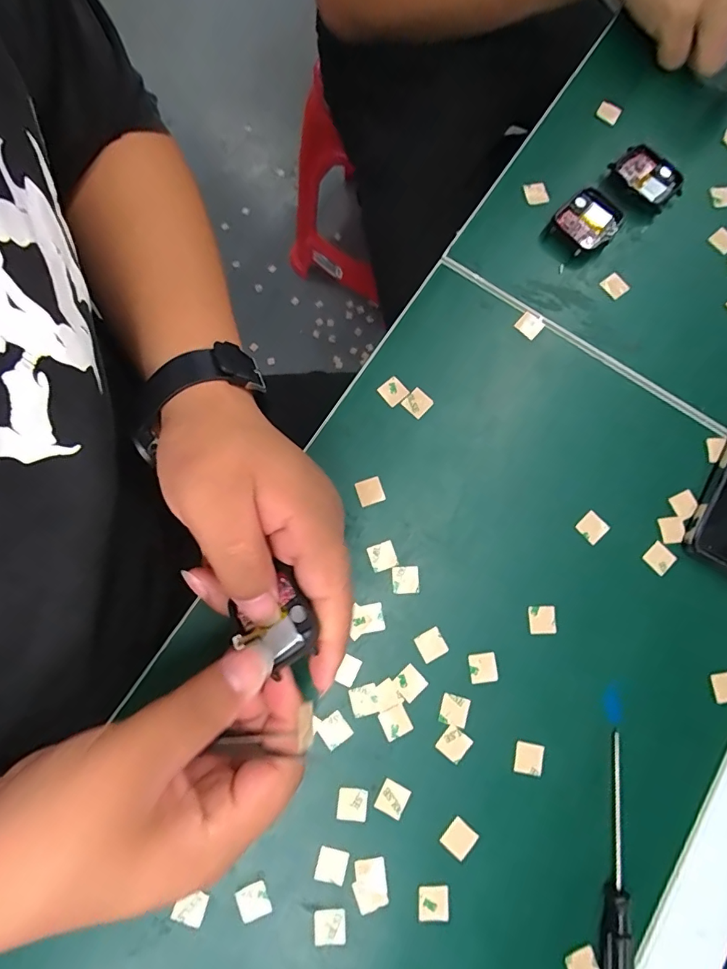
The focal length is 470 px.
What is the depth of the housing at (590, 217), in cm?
32.1
